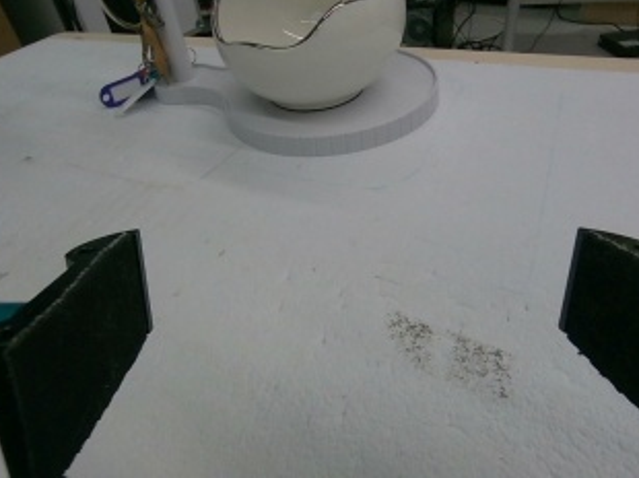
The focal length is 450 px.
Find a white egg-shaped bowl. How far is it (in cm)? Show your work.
Location: (295, 71)
Edges: (217, 47), (396, 47)
Apparent size = 396 - 217 = 179 px
Physical size ≈ 11.8 cm
Depth = focal length · physical size / apparent size = 450 · 11.8 / 179 = 29.7 cm
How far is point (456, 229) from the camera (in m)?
0.231
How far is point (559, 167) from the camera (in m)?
0.258
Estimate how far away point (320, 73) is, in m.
0.279
